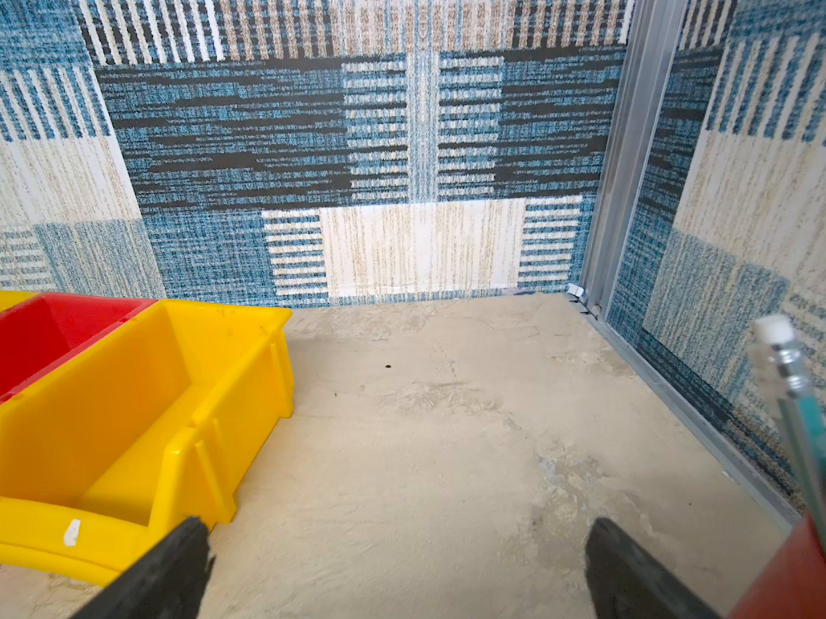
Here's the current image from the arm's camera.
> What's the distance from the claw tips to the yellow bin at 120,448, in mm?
273
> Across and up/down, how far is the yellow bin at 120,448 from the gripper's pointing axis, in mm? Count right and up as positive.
(-198, -110)
